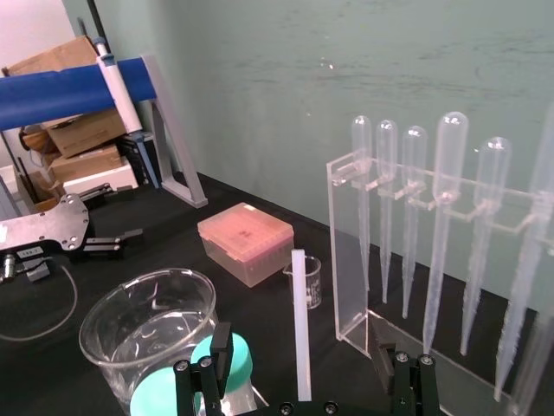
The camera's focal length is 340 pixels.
Camera distance of the spot at (218, 53)? A rough figure will do. -> Approx. 1028 mm.
Find any rod and give the pixel. -> (300, 295)
Can you tell me which is farther away, the spot at (17, 162) or the spot at (221, 100)? -> The spot at (17, 162).
